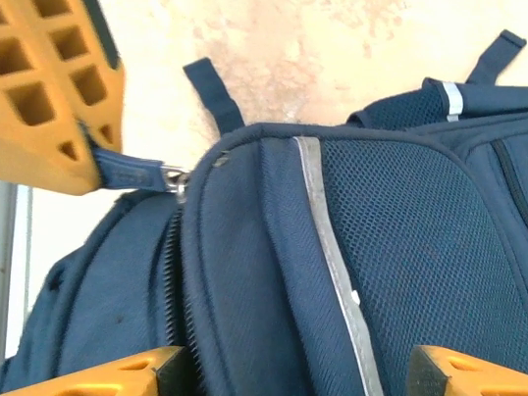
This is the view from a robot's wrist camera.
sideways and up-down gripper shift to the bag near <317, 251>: right: 1 cm / up: 1 cm
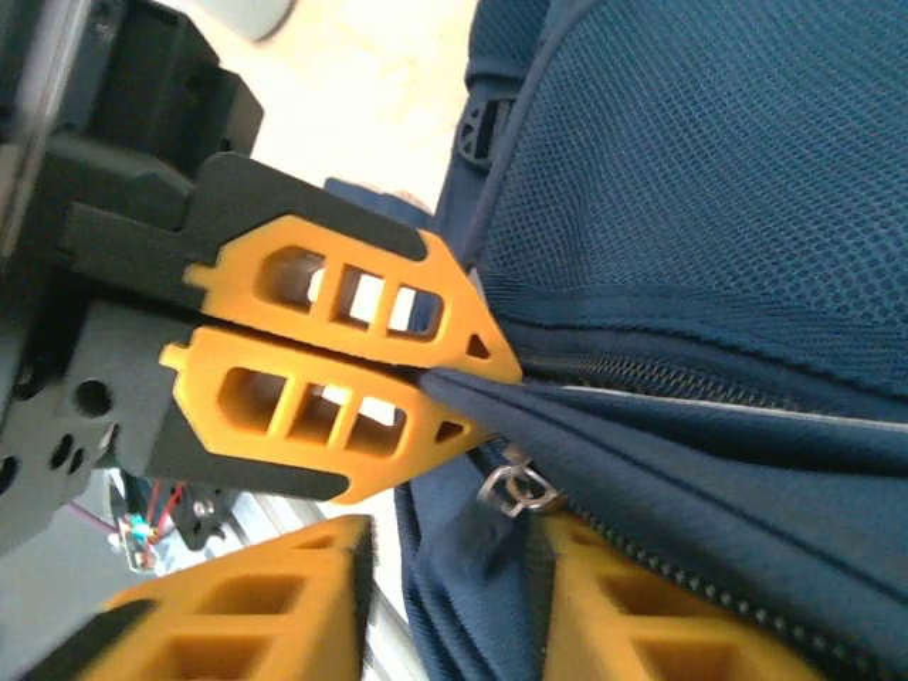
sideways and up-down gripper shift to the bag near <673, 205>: right: 5 cm / up: 4 cm
